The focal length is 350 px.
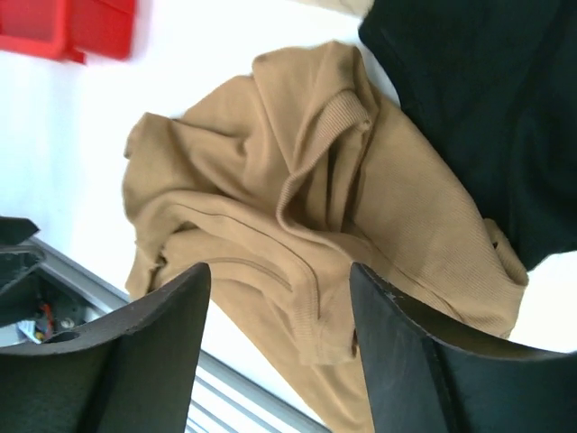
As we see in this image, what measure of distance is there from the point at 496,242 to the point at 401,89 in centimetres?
11.2

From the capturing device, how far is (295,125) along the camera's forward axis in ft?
0.81

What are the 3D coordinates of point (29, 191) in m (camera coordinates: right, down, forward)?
(-0.351, -0.038, 0.474)

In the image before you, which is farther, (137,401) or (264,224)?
(264,224)

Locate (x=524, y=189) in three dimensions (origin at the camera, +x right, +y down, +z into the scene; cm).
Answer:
(11.5, -1.4, 17.0)

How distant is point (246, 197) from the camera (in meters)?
0.27

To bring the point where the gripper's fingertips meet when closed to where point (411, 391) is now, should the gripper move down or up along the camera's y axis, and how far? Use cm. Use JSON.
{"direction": "down", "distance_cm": 1.8}

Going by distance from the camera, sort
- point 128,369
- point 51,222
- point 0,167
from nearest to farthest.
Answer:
point 128,369 → point 51,222 → point 0,167

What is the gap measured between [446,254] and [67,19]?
13.25 inches

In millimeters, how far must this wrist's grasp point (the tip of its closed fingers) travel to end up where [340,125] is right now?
109

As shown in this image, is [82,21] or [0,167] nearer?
[82,21]

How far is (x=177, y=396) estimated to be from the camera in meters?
0.10

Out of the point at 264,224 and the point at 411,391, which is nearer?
the point at 411,391

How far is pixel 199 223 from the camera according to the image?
0.953 feet

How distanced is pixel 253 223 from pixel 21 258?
0.519 ft

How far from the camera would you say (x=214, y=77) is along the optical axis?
313 mm

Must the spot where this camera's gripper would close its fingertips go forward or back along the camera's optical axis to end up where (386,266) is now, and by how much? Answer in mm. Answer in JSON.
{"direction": "forward", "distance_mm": 84}

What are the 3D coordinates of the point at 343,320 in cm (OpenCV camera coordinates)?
(3.4, 6.2, 21.7)

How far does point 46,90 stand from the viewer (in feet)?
1.41

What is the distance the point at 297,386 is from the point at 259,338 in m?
0.05

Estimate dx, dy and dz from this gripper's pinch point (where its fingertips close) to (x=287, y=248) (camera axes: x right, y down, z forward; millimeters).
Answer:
(3, 0, 95)

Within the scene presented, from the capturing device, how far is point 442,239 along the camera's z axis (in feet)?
0.70

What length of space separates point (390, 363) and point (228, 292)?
0.798ft

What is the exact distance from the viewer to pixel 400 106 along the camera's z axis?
0.784ft

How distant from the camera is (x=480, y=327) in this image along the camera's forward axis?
20.8 cm

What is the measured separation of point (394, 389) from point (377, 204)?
16.4 cm

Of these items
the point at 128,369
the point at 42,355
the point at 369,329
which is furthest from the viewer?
the point at 369,329
